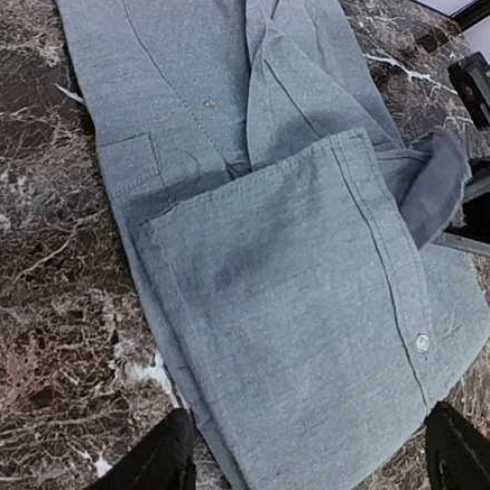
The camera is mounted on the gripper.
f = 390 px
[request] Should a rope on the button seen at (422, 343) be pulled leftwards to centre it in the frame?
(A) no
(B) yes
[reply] B
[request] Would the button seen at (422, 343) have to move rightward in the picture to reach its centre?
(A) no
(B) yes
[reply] A
